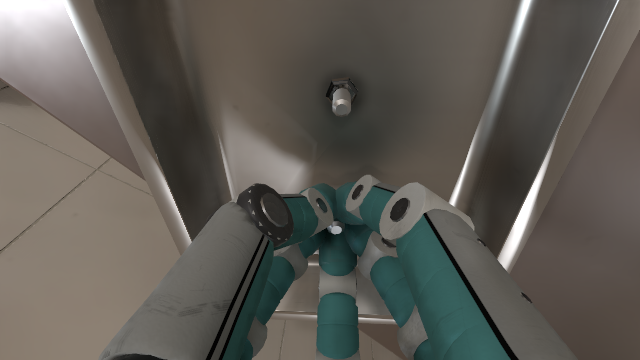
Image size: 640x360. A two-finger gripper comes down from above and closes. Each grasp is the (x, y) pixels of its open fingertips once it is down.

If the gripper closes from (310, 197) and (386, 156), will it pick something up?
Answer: No

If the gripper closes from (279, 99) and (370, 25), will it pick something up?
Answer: No

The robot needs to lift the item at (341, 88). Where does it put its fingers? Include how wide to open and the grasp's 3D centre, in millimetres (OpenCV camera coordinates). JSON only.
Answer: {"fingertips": [[303, 91], [380, 89]], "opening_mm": 35, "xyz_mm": [10, -41, 138]}

